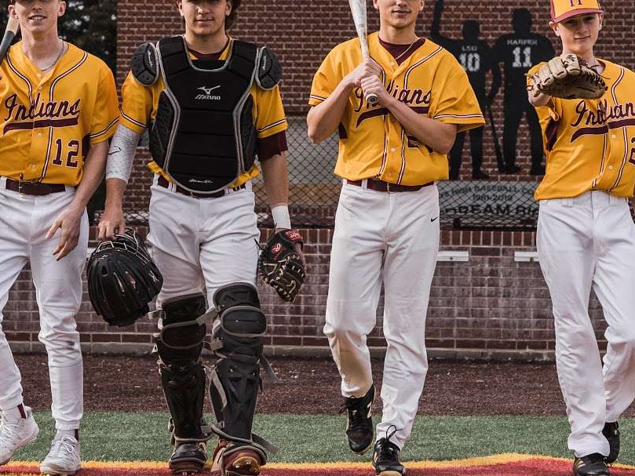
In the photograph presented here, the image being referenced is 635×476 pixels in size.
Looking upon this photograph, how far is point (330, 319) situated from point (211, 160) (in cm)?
90

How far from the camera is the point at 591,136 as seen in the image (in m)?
6.81

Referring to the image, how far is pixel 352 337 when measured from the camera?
6719 millimetres

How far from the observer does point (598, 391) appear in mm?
6677

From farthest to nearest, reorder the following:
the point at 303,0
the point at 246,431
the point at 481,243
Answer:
1. the point at 303,0
2. the point at 481,243
3. the point at 246,431

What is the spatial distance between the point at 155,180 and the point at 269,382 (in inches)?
184

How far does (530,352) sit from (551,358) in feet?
0.56

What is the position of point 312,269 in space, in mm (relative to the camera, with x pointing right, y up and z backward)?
(-38, -243, -12758)

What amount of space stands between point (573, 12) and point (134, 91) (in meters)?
1.93

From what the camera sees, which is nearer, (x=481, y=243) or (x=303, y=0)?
(x=481, y=243)

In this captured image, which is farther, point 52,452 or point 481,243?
point 481,243

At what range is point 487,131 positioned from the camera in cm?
2000

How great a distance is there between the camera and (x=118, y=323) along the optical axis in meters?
6.32

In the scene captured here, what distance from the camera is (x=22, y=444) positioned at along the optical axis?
679 centimetres

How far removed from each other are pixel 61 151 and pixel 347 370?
4.89 ft

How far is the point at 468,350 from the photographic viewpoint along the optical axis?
12860 mm

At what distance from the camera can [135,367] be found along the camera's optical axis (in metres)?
12.2

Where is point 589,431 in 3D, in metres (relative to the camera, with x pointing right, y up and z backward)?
(1.09, -0.78, -6.63)

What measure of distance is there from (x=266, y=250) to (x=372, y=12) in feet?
41.8

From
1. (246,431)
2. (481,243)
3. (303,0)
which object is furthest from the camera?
(303,0)

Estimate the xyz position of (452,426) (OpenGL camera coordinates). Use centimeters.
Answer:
(71, -99, -869)

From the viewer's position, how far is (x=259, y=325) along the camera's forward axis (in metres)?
6.23

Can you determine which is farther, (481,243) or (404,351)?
(481,243)
